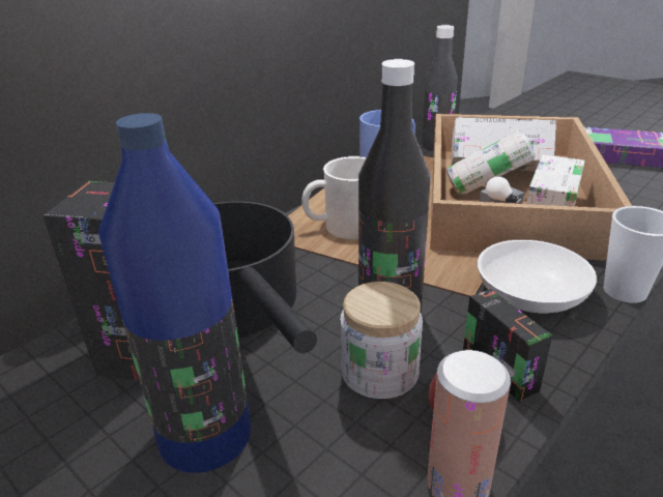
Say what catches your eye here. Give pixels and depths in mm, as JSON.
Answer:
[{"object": "bottle", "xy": [175, 301], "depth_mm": 412}, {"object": "bulb", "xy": [501, 191], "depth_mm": 817}, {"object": "box", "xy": [508, 341], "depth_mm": 558}]

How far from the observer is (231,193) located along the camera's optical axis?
1.294 meters

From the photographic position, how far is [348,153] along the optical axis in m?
1.566

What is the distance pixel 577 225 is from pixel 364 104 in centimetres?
89.7

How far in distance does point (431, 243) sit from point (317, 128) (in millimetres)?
716

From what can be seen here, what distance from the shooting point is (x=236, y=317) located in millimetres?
651

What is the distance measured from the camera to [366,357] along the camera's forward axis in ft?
1.793

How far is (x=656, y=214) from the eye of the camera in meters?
0.691

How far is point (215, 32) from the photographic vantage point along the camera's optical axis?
112.2 centimetres

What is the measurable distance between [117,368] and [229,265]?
23.0 centimetres

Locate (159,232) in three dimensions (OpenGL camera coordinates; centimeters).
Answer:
(-11.8, 1.1, -38.8)

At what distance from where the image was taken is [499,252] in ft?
2.480

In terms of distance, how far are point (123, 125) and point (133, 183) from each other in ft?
0.127

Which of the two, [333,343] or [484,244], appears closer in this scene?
[333,343]

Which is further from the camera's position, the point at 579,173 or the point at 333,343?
the point at 579,173

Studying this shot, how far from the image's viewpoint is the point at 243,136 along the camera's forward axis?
1.265 meters

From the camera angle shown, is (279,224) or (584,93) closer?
(279,224)

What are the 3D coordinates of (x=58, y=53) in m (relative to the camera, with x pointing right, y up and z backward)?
(-0.441, 0.315, -0.916)
